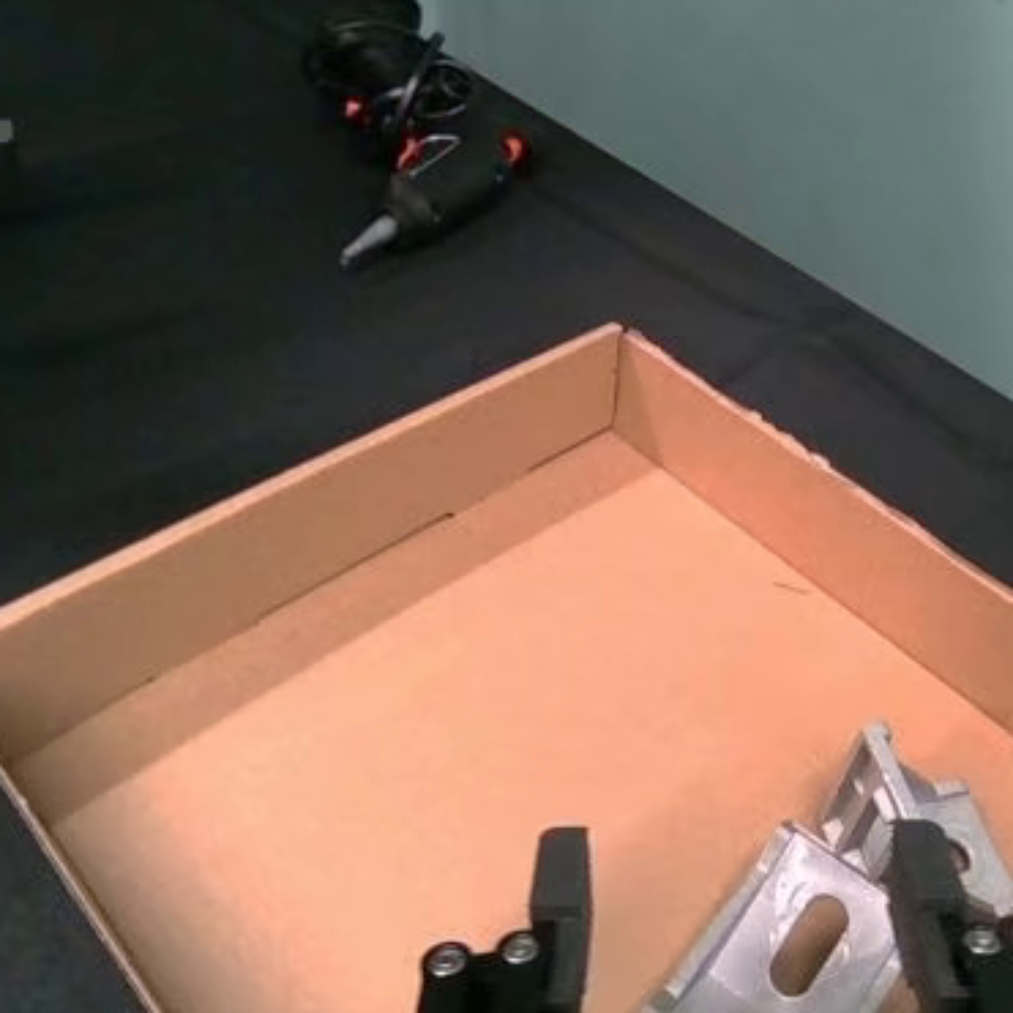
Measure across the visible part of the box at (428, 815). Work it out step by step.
Real size ≈ 21.5 cm
Endpoints: (119, 958), (969, 566)
Size in pixels = √((969 − 119)² + (958 − 566)²) = 936 px
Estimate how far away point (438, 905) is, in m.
0.23
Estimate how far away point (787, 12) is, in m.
0.73
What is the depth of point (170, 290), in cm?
38.5
